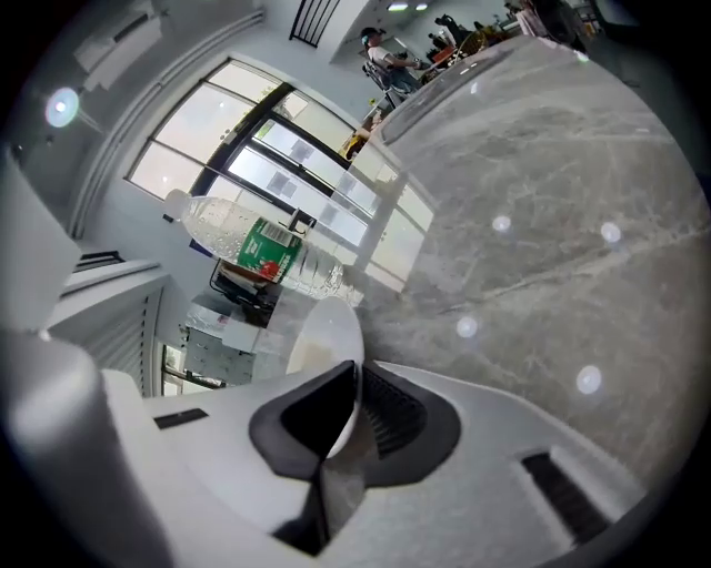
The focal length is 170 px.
From the camera's viewpoint, is point x=418, y=219 closer in than point x=382, y=337? (yes/no) no
how much further is point x=301, y=230 than point x=223, y=328 from the cam 1.00 m
Find which of point x=229, y=292 and point x=251, y=263 lies farther from the camera. point x=229, y=292
Tell me the distance from the viewpoint to point x=247, y=323. 2.41 m
Point x=229, y=292 is how far from point x=251, y=263? 3.00 m
